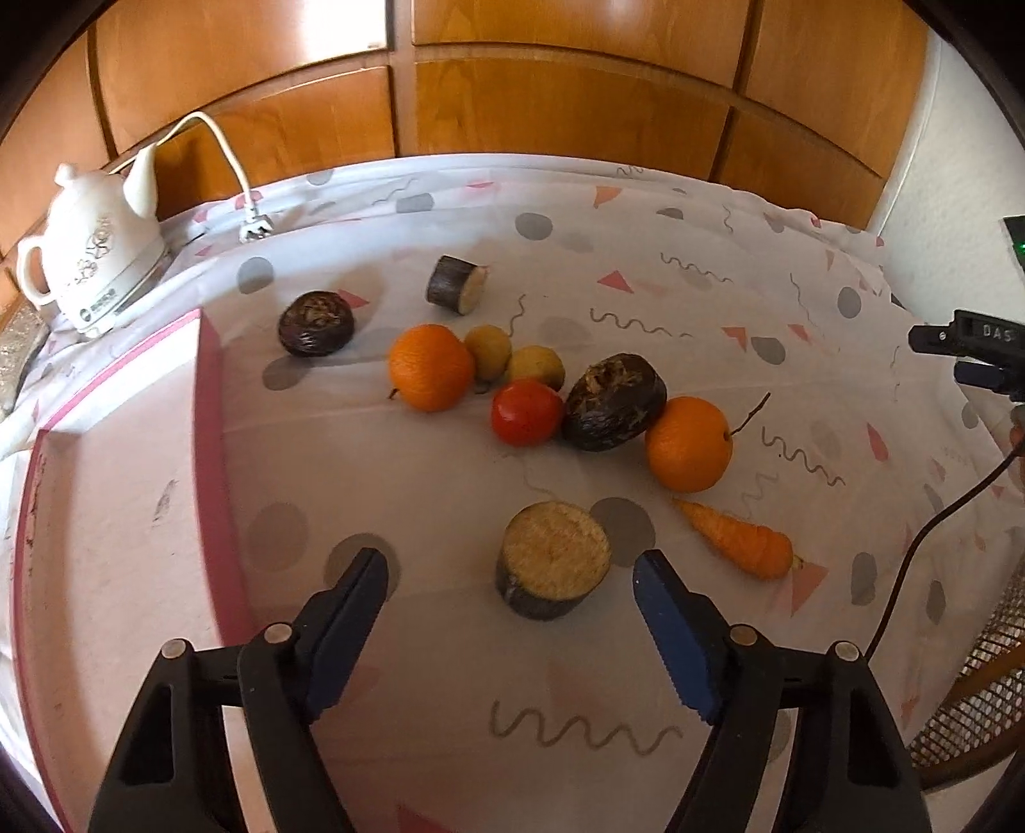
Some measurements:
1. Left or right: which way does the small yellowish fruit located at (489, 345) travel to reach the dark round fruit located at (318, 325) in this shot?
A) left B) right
A) left
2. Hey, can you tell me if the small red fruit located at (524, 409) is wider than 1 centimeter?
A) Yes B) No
A) Yes
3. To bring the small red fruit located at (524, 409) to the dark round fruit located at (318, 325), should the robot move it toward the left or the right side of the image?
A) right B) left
B) left
